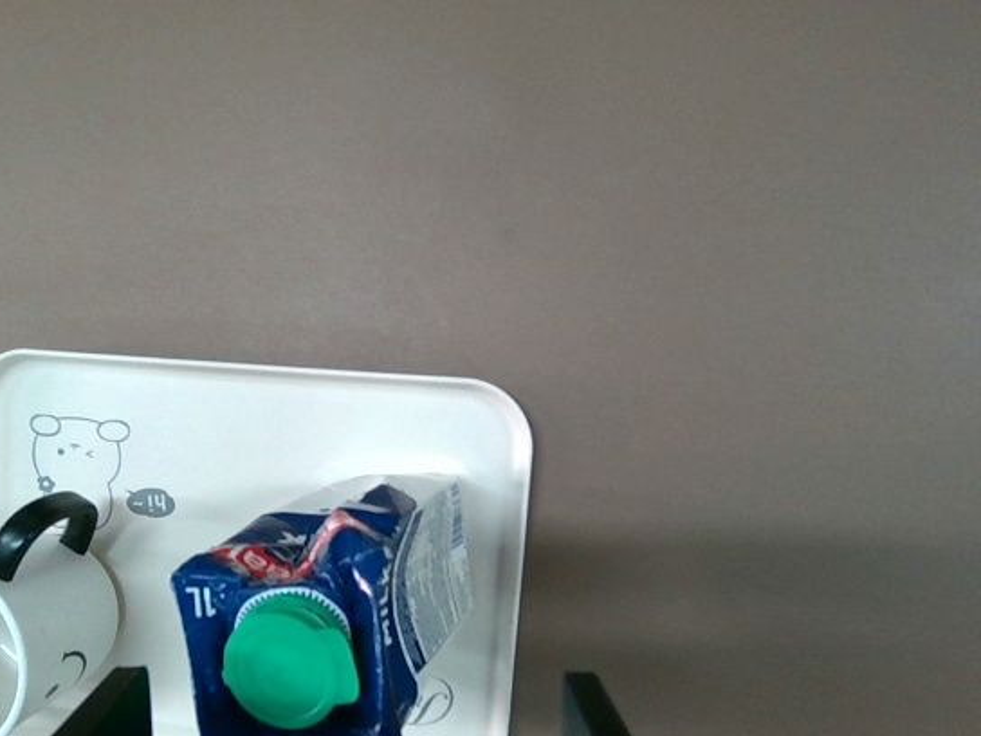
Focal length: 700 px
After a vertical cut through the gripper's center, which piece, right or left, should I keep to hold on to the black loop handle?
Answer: Left
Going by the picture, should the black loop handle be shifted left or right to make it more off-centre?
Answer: Left
